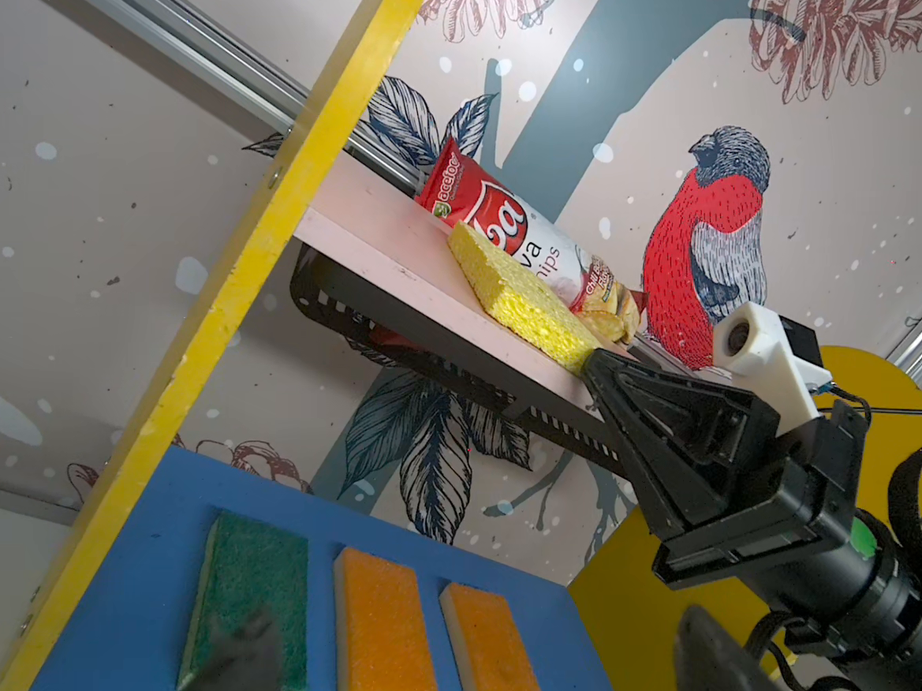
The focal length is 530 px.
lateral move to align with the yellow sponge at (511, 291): right: 2.0 cm
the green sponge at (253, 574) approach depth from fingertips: 19.5 cm
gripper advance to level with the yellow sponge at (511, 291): 16.7 cm
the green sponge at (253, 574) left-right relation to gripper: left
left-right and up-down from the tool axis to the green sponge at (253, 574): left: 14.8 cm and down: 21.9 cm
